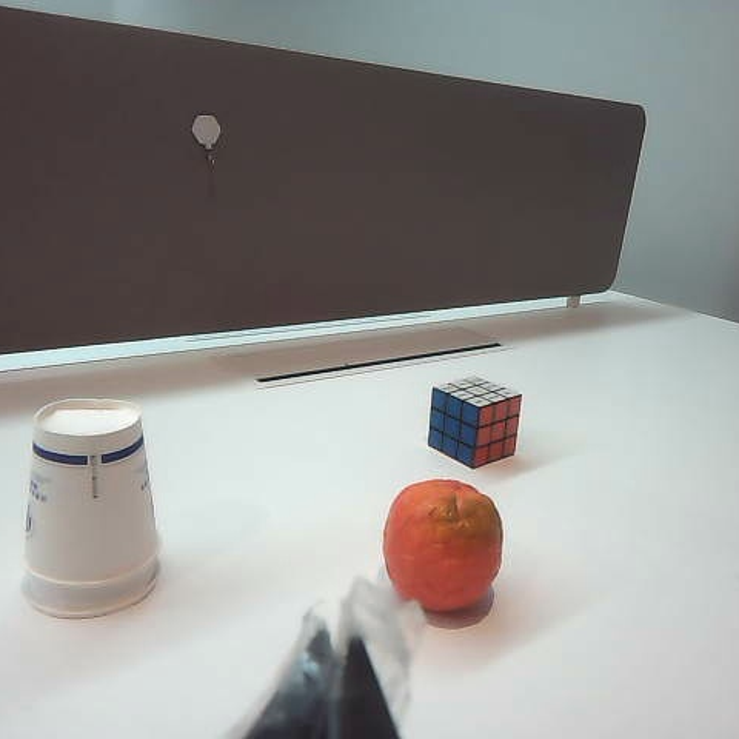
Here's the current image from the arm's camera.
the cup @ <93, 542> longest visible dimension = 119 mm
